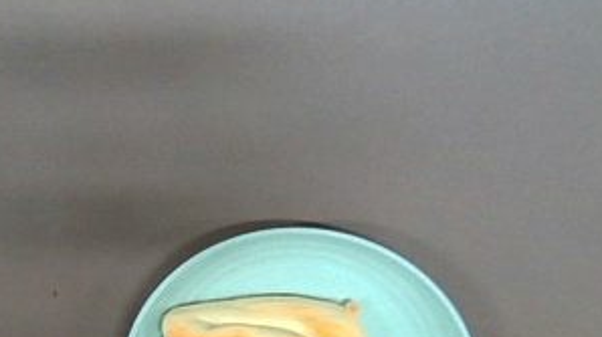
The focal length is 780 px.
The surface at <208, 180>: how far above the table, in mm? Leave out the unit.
0

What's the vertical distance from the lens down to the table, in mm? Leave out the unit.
421

